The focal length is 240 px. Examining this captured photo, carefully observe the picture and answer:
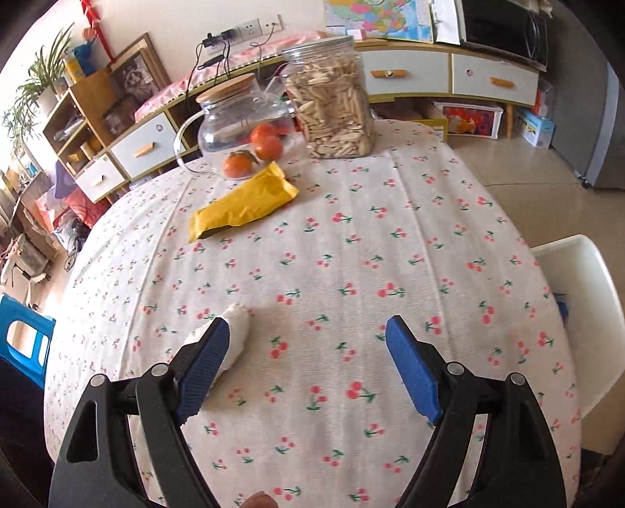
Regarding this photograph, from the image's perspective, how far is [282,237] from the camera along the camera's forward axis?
23.0 centimetres

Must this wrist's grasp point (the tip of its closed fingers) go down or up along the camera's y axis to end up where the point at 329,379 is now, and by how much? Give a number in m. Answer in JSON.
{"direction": "down", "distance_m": 0.046}

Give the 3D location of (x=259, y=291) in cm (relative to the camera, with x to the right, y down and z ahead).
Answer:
(-4.1, 2.8, 20.2)

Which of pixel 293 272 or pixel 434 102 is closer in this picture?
pixel 293 272

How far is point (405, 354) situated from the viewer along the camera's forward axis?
93mm

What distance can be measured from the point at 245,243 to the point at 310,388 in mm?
153

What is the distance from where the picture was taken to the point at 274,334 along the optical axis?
0.17 meters

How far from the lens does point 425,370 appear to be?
7.3 centimetres

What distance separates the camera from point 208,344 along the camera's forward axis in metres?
0.09

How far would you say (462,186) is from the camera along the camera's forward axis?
0.22 meters

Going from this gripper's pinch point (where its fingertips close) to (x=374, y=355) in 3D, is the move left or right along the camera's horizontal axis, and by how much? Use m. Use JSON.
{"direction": "right", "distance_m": 0.045}

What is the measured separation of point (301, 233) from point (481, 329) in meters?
0.18

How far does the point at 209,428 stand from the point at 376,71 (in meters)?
0.92

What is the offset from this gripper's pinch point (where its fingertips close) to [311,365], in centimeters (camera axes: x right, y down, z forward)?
(0.3, 3.9, 2.5)

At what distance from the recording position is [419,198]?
215 millimetres

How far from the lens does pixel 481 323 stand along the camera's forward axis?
0.448 feet

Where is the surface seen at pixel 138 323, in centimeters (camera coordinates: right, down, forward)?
(-18.5, 7.1, 20.7)

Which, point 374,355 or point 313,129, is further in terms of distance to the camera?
point 313,129

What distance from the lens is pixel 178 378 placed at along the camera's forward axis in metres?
0.07

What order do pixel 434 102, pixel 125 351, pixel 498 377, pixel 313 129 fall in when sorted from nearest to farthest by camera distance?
pixel 498 377, pixel 125 351, pixel 313 129, pixel 434 102

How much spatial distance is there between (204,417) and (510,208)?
84.8 centimetres

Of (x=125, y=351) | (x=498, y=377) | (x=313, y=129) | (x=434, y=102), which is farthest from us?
(x=434, y=102)

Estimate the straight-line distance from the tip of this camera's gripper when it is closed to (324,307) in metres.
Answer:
0.05

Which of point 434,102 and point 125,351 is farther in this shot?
point 434,102

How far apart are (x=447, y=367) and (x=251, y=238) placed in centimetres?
21.1

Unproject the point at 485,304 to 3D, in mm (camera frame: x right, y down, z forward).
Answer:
(134, 35, 143)

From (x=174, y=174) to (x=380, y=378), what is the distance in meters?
0.46
